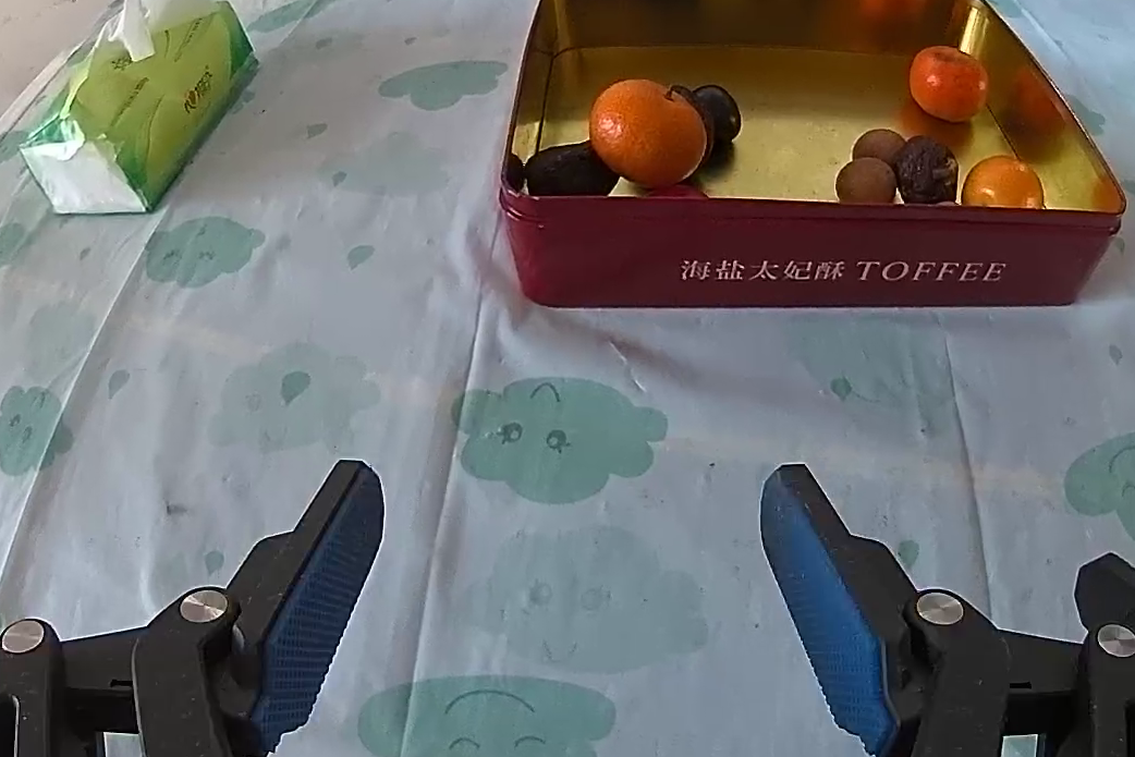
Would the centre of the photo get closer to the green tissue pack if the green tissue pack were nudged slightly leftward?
no

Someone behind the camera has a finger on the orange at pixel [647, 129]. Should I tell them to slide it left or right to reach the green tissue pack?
left

